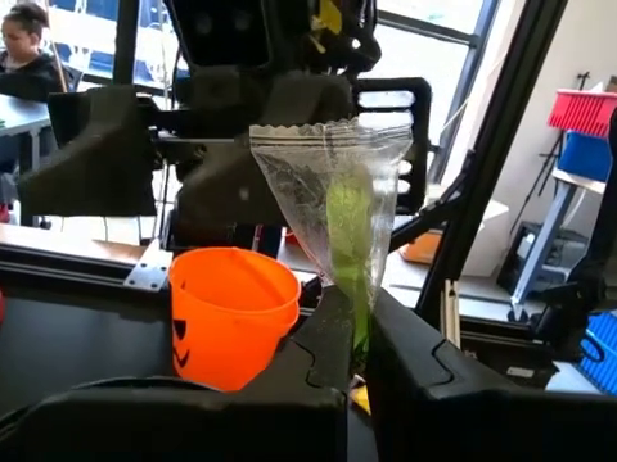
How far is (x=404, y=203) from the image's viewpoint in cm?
19.2

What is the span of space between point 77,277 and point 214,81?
0.482 metres

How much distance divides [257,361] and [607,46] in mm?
3367

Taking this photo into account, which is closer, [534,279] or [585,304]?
[585,304]

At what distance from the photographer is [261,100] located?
0.192 m

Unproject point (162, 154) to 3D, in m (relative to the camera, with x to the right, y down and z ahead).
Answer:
(-0.065, -0.034, 0.184)

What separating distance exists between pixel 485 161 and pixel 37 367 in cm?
56.6

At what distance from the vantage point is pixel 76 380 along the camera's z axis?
1.354ft

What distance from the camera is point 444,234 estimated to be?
58.3 centimetres

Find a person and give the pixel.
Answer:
[26,77]

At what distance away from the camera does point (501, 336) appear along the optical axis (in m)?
0.672

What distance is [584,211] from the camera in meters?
2.797

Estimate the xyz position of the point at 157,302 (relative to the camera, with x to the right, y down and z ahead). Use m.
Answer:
(-0.208, 0.098, 0.567)

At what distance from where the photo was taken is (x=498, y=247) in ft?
10.706

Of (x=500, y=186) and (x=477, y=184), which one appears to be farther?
(x=500, y=186)

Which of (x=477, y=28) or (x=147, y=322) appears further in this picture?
(x=477, y=28)

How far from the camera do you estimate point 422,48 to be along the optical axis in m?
3.128

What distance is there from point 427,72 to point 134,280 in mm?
3129
